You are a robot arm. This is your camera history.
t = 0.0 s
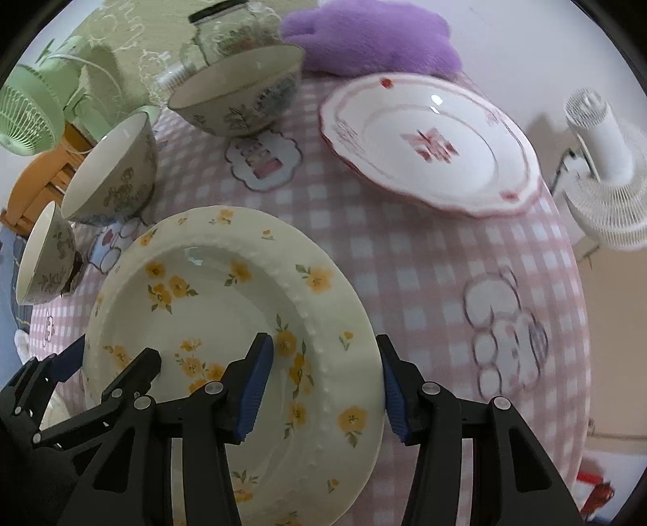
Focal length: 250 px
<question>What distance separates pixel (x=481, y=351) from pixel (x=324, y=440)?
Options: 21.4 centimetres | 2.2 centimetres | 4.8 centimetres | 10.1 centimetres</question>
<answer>10.1 centimetres</answer>
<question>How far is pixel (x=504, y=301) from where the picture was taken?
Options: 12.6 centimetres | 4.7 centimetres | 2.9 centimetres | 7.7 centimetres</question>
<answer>12.6 centimetres</answer>
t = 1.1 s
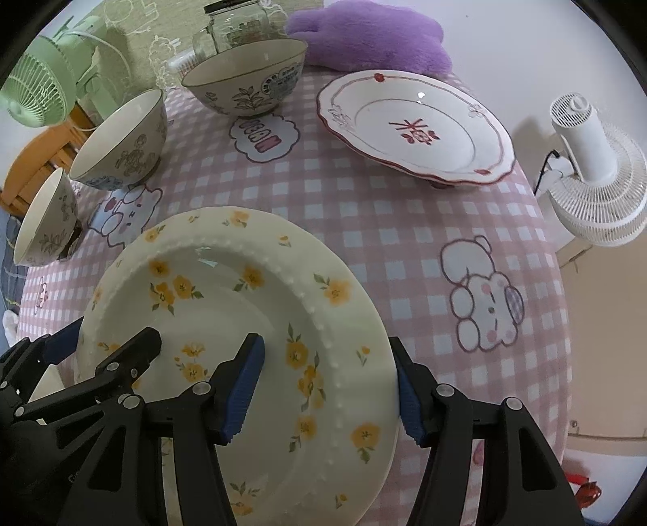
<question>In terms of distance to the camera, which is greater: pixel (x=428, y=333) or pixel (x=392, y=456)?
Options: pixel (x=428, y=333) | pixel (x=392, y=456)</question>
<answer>pixel (x=428, y=333)</answer>
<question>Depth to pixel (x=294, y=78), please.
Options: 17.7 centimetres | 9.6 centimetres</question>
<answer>17.7 centimetres</answer>
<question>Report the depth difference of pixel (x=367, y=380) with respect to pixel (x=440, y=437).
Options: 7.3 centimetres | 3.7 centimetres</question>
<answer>3.7 centimetres</answer>
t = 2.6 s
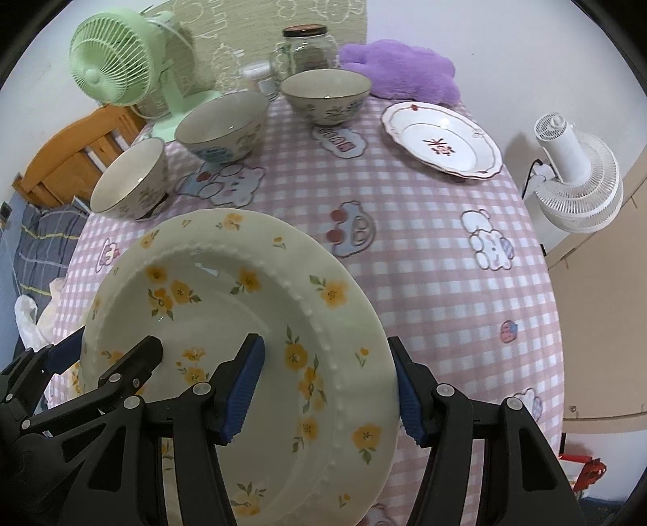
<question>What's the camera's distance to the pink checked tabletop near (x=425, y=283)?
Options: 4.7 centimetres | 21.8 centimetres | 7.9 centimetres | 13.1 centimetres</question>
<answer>21.8 centimetres</answer>
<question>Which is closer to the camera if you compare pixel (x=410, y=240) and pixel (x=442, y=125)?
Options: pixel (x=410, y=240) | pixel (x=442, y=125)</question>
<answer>pixel (x=410, y=240)</answer>
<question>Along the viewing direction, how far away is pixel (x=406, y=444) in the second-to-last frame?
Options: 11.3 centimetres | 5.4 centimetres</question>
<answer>11.3 centimetres</answer>
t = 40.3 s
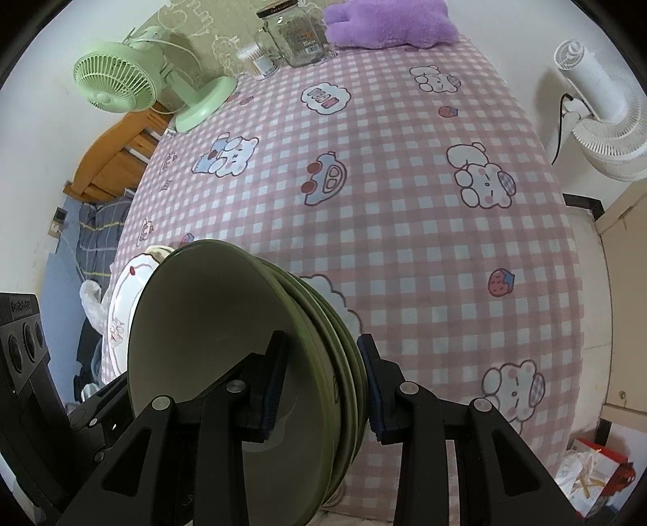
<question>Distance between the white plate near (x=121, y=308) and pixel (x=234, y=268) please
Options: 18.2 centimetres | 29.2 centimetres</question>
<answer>29.2 centimetres</answer>
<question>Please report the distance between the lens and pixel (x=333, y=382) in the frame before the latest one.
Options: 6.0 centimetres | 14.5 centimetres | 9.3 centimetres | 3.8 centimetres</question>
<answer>9.3 centimetres</answer>
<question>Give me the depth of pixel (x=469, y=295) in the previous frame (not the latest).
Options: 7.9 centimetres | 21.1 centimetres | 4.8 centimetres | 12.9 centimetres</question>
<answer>21.1 centimetres</answer>
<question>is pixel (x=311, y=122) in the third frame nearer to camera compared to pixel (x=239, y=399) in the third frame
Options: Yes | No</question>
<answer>No</answer>
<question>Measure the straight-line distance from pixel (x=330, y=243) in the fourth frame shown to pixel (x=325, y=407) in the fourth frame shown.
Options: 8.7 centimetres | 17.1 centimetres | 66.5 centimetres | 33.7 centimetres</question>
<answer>17.1 centimetres</answer>
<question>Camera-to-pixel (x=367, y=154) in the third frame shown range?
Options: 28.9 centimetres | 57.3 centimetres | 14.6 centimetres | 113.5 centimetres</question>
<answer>28.9 centimetres</answer>
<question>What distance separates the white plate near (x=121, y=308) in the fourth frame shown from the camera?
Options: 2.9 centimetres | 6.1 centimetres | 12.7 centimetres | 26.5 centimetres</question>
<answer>26.5 centimetres</answer>
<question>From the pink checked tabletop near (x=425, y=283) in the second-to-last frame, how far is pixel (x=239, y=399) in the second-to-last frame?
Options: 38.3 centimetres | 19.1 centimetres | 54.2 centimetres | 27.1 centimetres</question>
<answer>19.1 centimetres</answer>
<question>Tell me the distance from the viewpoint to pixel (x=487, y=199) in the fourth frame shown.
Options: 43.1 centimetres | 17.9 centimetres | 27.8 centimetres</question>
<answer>17.9 centimetres</answer>
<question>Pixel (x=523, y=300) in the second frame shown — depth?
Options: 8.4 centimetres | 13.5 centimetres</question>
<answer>13.5 centimetres</answer>
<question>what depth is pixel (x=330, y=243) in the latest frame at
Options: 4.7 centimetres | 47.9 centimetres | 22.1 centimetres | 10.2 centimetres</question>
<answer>22.1 centimetres</answer>
